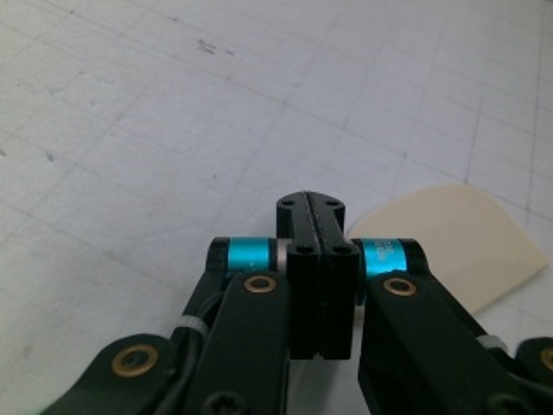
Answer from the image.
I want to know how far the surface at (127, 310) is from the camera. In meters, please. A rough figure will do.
0.10 m
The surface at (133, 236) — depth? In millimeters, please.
108 mm
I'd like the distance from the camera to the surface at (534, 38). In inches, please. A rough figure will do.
8 in
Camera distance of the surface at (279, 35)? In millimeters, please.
163 mm
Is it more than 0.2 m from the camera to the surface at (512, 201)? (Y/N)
N
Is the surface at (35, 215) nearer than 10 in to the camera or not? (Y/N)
Y
